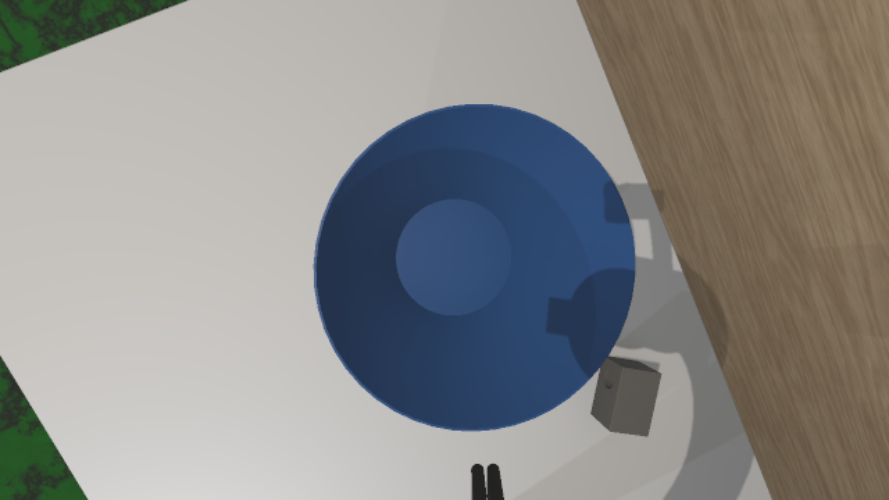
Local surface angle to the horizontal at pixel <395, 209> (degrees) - 63 deg
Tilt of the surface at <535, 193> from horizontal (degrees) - 64 deg
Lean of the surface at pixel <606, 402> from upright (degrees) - 0 deg
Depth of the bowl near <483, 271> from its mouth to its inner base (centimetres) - 13.4 centimeters
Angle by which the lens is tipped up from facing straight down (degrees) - 9 deg
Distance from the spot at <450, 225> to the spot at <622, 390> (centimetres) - 25.8 centimeters
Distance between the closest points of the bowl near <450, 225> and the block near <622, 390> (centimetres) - 11.5 centimeters
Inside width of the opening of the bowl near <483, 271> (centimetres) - 25.5 centimeters
